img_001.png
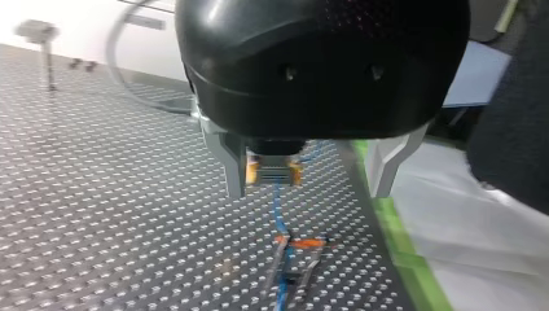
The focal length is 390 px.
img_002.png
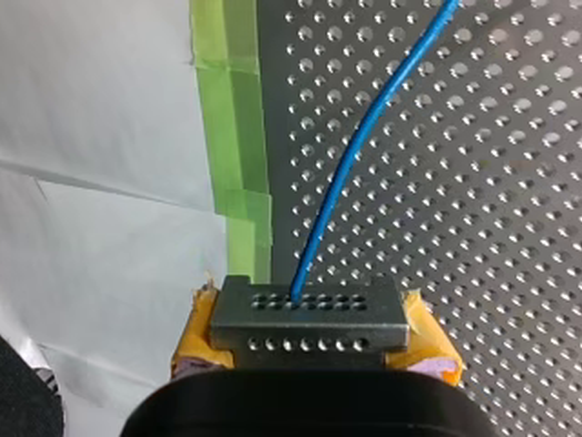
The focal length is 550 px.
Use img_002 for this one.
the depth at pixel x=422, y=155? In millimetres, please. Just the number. 375
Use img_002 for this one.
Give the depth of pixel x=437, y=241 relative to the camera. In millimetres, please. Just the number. 399
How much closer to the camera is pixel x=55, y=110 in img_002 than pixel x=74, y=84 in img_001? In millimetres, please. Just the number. 236
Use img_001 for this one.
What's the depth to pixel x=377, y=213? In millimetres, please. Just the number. 605
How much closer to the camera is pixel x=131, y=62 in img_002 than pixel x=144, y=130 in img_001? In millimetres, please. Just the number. 214
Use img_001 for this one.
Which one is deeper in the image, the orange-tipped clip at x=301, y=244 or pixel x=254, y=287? orange-tipped clip at x=301, y=244
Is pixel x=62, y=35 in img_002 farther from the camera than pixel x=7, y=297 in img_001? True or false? True.
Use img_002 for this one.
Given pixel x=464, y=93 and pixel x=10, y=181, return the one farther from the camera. pixel x=10, y=181
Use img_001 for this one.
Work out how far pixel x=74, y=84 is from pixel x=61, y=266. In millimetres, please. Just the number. 434
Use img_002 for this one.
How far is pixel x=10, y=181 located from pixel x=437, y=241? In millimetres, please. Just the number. 406
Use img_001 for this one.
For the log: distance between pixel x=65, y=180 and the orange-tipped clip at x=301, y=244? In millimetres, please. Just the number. 304
